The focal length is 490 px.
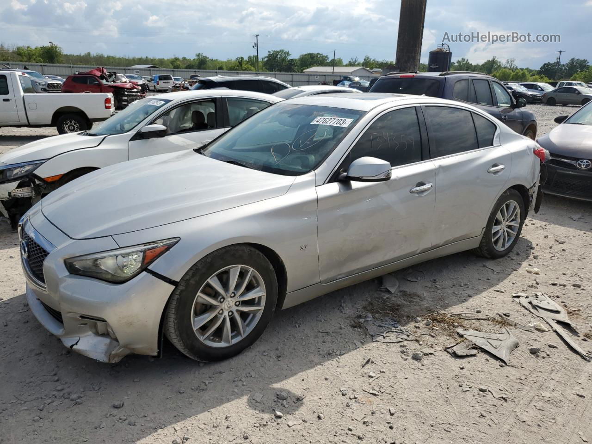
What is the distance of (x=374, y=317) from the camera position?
387cm

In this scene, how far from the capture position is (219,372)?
10.2 feet

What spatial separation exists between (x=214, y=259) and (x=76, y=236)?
2.74 ft

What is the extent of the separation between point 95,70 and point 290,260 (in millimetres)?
24886

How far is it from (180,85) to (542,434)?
41.5 m

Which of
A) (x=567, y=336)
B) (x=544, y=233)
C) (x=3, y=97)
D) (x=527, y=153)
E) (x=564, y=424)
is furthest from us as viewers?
(x=3, y=97)

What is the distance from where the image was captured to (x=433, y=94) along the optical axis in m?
8.44

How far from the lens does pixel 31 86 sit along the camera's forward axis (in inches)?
515

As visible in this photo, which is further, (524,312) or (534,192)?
(534,192)

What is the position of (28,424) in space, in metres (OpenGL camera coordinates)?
(-1.44, -1.10, -2.62)

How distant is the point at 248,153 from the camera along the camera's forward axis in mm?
3914

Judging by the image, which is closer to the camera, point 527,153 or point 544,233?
point 527,153

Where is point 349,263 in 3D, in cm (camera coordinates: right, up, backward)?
(40, -31, -363)

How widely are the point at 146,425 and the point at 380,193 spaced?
2.22 meters

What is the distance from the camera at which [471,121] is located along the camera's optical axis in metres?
4.61

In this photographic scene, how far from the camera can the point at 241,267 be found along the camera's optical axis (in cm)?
306

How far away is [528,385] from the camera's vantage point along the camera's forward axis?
3.08 m

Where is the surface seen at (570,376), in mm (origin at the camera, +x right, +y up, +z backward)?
(1792, -1012, -3174)

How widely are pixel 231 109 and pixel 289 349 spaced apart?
4.16 metres

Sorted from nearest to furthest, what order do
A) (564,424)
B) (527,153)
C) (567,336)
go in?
1. (564,424)
2. (567,336)
3. (527,153)

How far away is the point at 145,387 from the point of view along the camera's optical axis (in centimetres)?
296

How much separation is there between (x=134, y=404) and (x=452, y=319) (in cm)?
244

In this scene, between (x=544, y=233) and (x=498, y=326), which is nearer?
(x=498, y=326)
